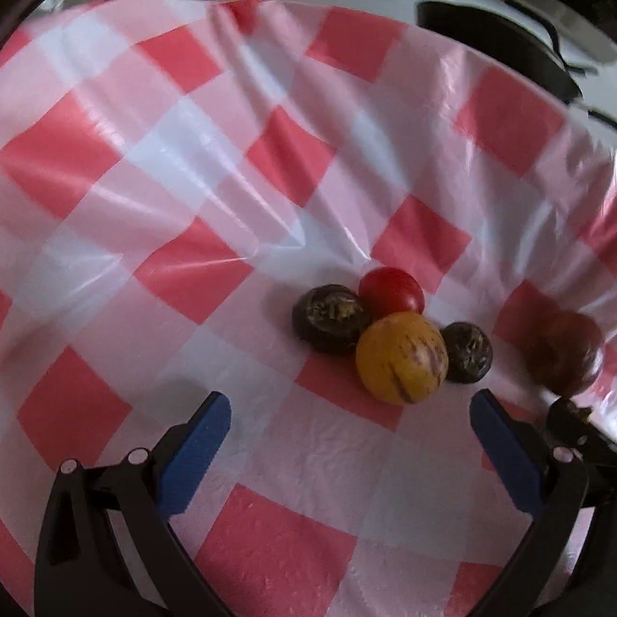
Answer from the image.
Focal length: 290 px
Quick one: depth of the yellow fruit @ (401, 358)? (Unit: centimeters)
It's 12.0 cm away.
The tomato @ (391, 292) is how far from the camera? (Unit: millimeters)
The camera is 158 mm from the tomato @ (391, 292).
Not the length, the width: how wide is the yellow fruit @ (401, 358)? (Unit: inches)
Best guess: 1.6 in.
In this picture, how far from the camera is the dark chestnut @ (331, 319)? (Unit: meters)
I'd estimate 0.145 m.
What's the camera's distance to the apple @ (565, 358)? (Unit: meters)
Approximately 0.163 m.
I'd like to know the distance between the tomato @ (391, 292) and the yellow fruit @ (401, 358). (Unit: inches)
Best guess: 1.9 in.
